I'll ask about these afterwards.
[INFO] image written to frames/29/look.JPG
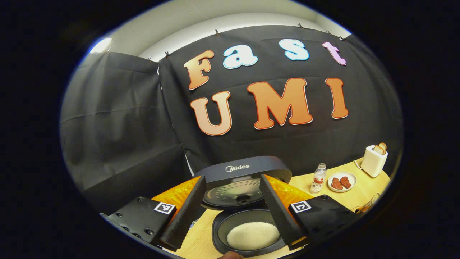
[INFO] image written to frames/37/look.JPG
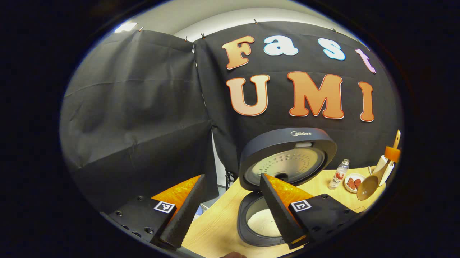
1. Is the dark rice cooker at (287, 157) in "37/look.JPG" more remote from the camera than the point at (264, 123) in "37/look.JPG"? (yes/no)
No
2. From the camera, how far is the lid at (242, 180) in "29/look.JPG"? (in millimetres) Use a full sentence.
The z-distance from the camera to the lid at (242, 180) in "29/look.JPG" is 177 millimetres.
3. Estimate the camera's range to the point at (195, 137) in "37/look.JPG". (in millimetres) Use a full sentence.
The camera sees the point at (195, 137) in "37/look.JPG" at a depth of 845 millimetres.
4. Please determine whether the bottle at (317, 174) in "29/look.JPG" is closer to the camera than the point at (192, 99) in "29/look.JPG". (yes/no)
Yes
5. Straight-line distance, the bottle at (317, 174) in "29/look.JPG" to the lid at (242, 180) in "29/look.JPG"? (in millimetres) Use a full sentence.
Measured in 3D, the distance from the bottle at (317, 174) in "29/look.JPG" to the lid at (242, 180) in "29/look.JPG" is 463 millimetres.
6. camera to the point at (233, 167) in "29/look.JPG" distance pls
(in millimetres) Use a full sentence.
The point at (233, 167) in "29/look.JPG" has a depth from the camera of 185 millimetres.
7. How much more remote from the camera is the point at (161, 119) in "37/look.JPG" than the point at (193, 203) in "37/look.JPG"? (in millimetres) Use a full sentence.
How much farther the point at (161, 119) in "37/look.JPG" is than the point at (193, 203) in "37/look.JPG" from the camera: 521 millimetres.
